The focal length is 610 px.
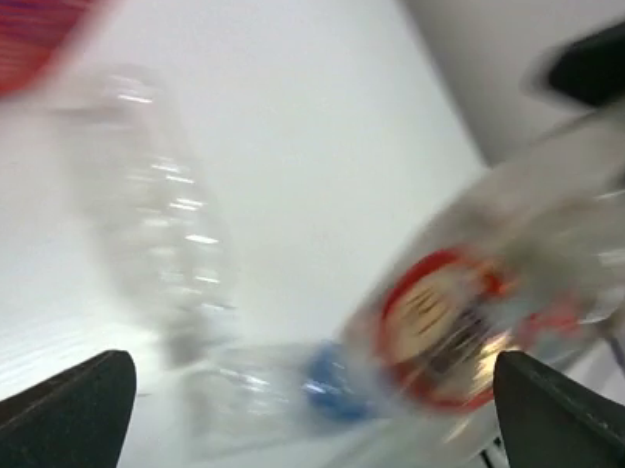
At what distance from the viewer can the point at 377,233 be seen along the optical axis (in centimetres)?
61.7

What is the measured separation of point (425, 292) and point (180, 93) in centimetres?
42.9

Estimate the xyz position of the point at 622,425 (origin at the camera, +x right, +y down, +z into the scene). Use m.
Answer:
(0.048, 0.030, 0.090)

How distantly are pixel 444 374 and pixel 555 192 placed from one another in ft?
0.182

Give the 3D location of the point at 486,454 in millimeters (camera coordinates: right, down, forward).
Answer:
(170, 216, 567)

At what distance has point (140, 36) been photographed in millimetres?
539

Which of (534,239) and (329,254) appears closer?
(534,239)

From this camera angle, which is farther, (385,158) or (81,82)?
(385,158)

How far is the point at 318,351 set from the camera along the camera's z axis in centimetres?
51.3

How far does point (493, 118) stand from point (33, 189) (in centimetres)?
57.8

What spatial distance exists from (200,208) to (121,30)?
167 millimetres

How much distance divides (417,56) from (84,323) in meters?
0.559

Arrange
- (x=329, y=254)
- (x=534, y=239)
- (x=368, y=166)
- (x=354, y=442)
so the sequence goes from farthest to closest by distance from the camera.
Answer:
(x=368, y=166) → (x=329, y=254) → (x=354, y=442) → (x=534, y=239)

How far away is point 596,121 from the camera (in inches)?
6.57

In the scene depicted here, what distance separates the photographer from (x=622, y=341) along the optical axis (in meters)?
0.782

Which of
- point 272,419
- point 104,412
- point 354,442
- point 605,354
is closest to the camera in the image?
point 104,412

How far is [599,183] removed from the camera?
153mm

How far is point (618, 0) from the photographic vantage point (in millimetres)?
671

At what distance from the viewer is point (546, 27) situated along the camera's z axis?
72.7cm

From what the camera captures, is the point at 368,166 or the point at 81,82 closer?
the point at 81,82

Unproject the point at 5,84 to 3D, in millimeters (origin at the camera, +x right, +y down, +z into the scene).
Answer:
(-198, -96, 407)

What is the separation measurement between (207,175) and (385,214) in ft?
0.663

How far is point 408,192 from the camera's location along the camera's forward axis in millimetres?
672
